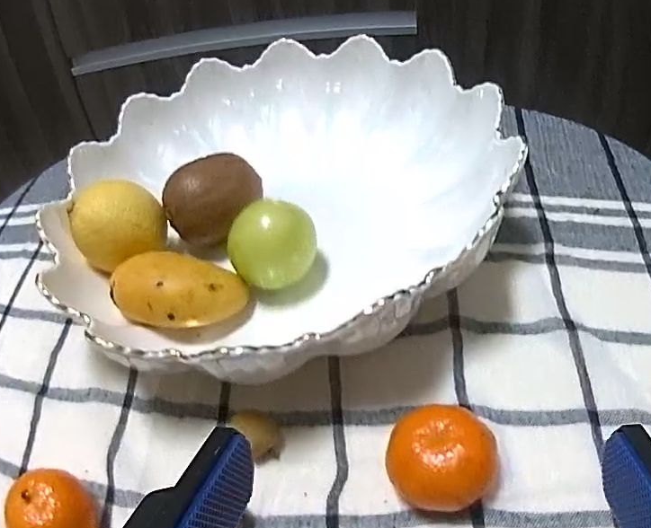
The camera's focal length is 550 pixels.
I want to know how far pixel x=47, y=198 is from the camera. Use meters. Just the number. 0.446
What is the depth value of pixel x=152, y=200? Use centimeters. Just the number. 31.6
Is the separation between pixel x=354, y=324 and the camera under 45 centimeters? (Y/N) Y
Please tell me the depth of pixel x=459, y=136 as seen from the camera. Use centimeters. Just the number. 33.5
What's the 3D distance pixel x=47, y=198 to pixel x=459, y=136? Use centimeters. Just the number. 35.0
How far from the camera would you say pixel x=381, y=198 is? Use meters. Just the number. 0.363
